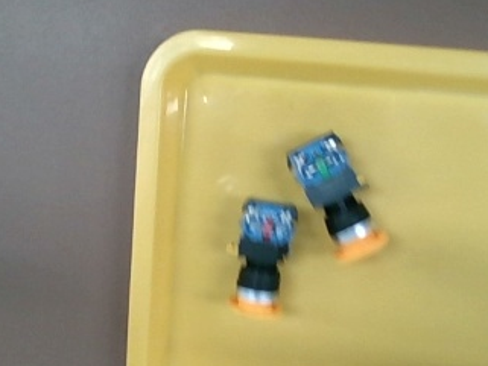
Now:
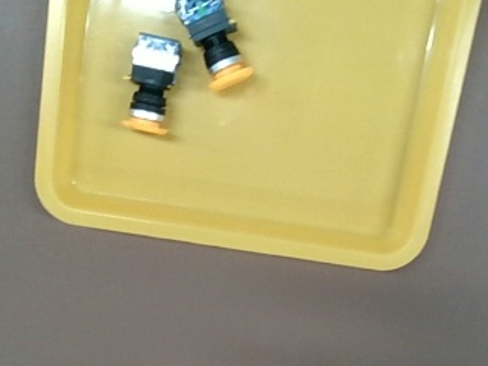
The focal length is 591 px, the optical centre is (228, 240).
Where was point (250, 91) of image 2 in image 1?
[381, 256]
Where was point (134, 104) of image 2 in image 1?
[242, 280]
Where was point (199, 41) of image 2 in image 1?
[321, 206]
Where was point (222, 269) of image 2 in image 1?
out of view
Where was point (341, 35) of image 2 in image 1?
out of view
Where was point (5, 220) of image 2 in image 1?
out of view
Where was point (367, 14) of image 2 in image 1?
out of view
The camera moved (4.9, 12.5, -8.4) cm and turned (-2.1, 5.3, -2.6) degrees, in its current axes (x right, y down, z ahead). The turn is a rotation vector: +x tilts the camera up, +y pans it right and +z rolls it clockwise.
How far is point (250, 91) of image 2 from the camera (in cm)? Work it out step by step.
In image 1: (381, 256)
Lens distortion: small
Corrected for the turn = (381, 256) rotated by (2.1, -5.3, 2.6) degrees = (323, 240)
Parallax in y = 240 - 91 = 149 px
Pixels from centre = 240 - 240 = 0 px
Depth = (focal length * move down - pixels from centre * move ahead) / parallax = (591 * 12.5 - 0 * (-8.4)) / 149 = (7387.5 - 0) / 149 = 7387.5 / 149 = 49.6 cm
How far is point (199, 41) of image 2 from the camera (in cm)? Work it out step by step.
In image 1: (321, 206)
Lens distortion: small
Corrected for the turn = (321, 206) rotated by (2.1, -5.3, 2.6) degrees = (268, 188)
Parallax in y = 188 - 41 = 147 px
Pixels from centre = 188 - 240 = -52 px
Depth = (focal length * move down - pixels from centre * move ahead) / parallax = (591 * 12.5 - (-52) * (-8.4)) / 147 = (7387.5 - 436.8) / 147 = 6950.7 / 147 = 47.3 cm
